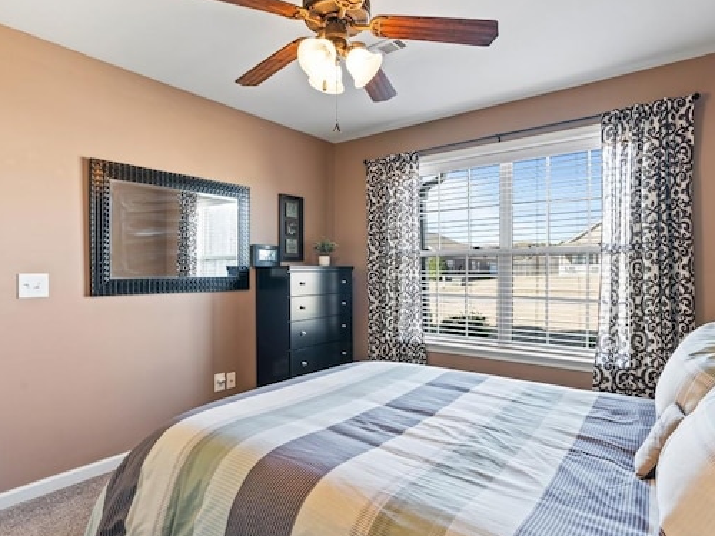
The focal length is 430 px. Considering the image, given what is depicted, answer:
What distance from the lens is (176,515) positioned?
129 cm

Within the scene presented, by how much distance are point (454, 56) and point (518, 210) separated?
1270 mm

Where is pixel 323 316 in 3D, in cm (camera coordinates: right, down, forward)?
(-28, 41, 363)

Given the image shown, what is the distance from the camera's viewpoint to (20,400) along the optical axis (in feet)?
7.80

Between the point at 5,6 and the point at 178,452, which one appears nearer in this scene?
the point at 178,452

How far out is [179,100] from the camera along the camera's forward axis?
3076mm

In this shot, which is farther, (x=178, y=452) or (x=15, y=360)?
(x=15, y=360)

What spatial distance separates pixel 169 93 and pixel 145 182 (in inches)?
26.7

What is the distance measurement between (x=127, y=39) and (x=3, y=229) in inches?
48.3

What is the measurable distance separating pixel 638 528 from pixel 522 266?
2460 millimetres

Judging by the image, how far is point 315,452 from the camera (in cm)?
127

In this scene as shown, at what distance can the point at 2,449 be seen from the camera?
2319 millimetres

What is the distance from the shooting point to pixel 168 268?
300cm

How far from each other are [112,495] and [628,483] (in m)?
1.64

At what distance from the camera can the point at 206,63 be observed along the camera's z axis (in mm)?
2687

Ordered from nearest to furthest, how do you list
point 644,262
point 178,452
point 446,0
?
point 178,452 < point 446,0 < point 644,262

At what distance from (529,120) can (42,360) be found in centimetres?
349

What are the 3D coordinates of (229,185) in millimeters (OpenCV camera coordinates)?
(-995, -651, 3366)

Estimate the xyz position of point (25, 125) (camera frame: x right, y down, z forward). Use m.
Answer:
(-1.81, -0.78, 2.39)

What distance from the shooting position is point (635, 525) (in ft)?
3.09

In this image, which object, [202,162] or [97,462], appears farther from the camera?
[202,162]

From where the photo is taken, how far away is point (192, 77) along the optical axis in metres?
2.89

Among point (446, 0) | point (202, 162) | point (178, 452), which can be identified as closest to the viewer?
point (178, 452)
